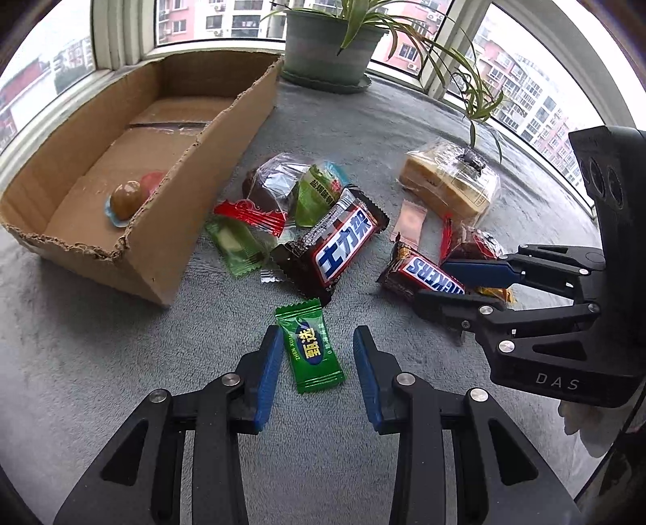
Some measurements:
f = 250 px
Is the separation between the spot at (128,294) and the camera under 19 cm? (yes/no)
Yes.
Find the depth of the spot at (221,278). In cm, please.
13.1 cm.
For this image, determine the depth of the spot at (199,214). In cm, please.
12.7 cm.
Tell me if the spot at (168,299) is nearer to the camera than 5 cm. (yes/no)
No.
